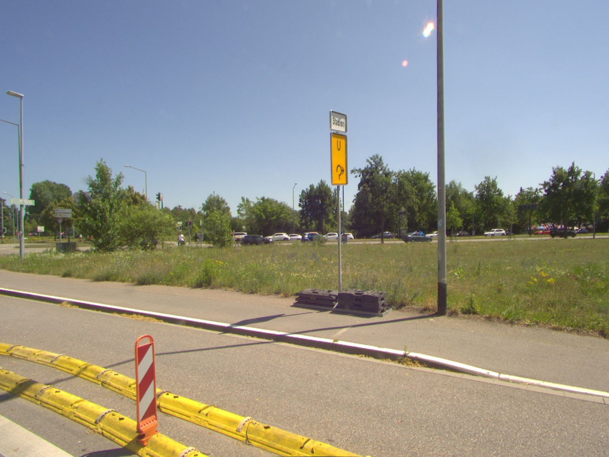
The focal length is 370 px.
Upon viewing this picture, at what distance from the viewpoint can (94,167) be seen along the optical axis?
80.4 feet

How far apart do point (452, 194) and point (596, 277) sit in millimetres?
71319

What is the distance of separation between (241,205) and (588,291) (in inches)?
2613

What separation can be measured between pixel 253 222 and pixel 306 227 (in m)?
10.5

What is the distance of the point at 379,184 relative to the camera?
147 feet

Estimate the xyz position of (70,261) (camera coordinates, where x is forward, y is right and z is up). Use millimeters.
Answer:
(16089, -9889, -1364)

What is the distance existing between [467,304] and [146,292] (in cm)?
751

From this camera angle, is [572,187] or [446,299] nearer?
[446,299]

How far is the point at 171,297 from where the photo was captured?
8721 mm

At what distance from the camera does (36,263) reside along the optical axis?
1598 cm

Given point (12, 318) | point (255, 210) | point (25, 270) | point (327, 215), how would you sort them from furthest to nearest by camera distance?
1. point (327, 215)
2. point (255, 210)
3. point (25, 270)
4. point (12, 318)

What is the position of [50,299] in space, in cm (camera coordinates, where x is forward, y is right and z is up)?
(926, -616, -166)

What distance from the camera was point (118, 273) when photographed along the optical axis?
11965 mm

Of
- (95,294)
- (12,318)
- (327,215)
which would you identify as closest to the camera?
(12,318)

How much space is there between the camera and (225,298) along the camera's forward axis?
8443 mm

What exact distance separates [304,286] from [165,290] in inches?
148

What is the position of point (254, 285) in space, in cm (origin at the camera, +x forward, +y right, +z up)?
(898, -119, -132)

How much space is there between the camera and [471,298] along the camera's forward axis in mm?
6409

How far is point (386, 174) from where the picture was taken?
1834 inches

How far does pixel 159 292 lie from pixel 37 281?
18.1 feet

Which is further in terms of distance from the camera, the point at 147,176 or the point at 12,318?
the point at 147,176

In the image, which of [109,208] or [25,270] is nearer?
[25,270]

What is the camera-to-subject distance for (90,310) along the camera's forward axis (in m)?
8.04
